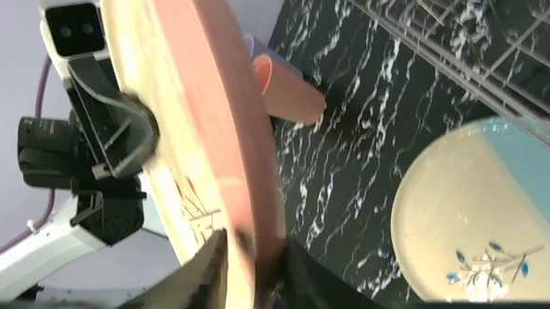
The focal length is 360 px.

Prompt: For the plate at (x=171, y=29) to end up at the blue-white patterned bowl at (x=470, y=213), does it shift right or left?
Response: right

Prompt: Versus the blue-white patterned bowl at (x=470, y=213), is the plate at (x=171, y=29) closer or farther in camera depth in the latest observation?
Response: closer

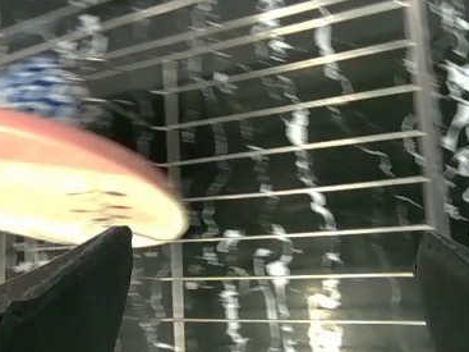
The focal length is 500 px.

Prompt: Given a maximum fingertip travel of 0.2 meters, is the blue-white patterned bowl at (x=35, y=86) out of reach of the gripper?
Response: yes

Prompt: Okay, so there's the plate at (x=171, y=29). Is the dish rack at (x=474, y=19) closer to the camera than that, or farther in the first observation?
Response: farther

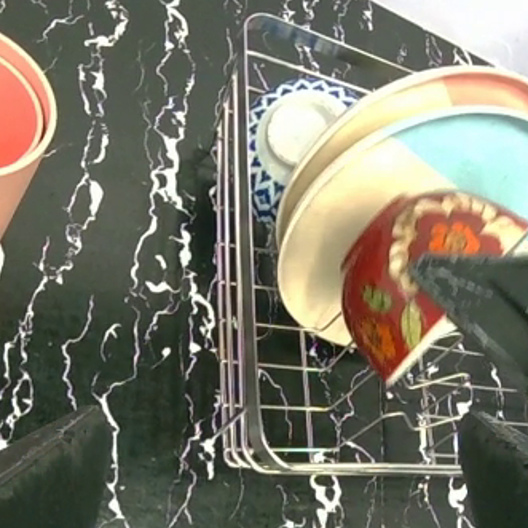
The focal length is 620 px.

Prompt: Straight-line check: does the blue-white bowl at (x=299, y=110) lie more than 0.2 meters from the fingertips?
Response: yes

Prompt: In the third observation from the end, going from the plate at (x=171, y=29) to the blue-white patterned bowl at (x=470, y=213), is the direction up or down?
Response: down

